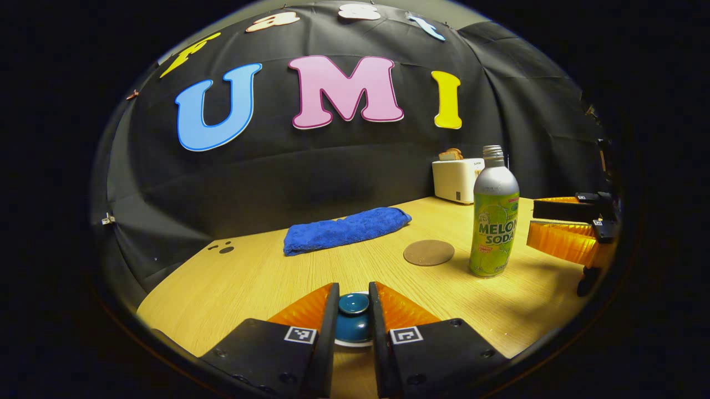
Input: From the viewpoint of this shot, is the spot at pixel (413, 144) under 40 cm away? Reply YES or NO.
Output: NO.
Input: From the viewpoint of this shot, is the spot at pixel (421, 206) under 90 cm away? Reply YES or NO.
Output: YES.
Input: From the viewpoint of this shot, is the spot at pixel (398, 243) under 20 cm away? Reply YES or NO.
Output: NO.
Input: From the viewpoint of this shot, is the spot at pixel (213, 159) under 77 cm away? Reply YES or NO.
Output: YES.
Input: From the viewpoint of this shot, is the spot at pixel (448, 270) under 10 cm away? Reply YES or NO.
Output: NO.
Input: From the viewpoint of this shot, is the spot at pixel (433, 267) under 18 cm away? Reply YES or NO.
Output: NO.
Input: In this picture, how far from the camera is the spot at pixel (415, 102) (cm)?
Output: 55.0
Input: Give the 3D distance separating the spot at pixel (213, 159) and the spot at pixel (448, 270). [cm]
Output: 71.4
